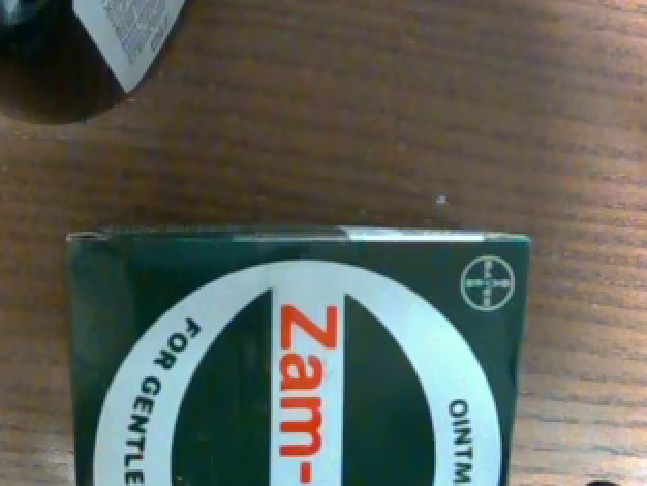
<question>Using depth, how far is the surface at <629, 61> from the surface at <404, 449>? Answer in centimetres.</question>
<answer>7.9</answer>
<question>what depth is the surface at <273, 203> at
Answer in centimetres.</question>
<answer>11.3</answer>
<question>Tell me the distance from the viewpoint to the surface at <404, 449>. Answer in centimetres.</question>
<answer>9.0</answer>
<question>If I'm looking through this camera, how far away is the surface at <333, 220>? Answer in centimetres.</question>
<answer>11.5</answer>
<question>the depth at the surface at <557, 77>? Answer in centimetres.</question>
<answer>12.1</answer>
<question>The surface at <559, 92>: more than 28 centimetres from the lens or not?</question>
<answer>Nope.</answer>
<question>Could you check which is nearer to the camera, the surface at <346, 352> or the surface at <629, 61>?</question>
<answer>surface at <346, 352></answer>
